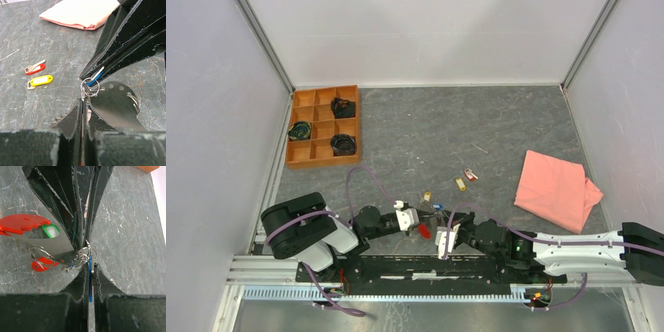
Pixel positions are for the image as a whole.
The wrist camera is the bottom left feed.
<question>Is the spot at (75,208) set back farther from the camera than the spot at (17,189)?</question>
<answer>no</answer>
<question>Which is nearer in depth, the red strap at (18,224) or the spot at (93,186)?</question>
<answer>the spot at (93,186)</answer>
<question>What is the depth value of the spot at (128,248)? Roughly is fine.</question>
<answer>about 41 centimeters</answer>
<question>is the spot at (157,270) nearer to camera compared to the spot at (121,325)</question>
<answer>no</answer>
